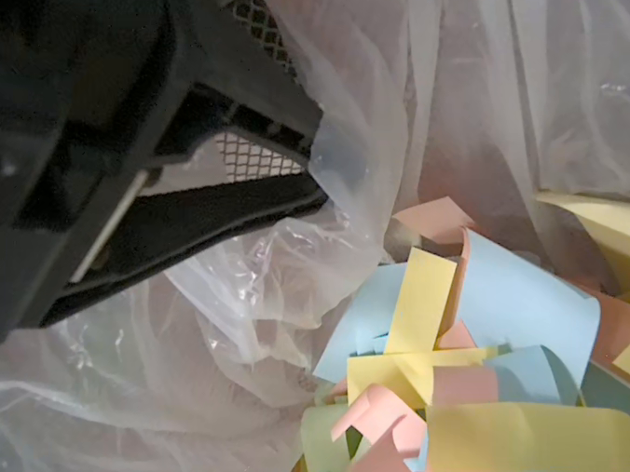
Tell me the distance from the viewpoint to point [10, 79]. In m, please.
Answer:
0.069 m
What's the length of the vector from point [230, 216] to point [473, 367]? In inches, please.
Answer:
4.1 in
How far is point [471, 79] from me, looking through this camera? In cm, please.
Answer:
14.8 cm
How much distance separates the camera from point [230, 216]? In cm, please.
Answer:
13.4 cm
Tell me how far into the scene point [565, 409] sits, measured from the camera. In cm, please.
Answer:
17.3 cm
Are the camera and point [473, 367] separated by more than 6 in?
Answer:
yes
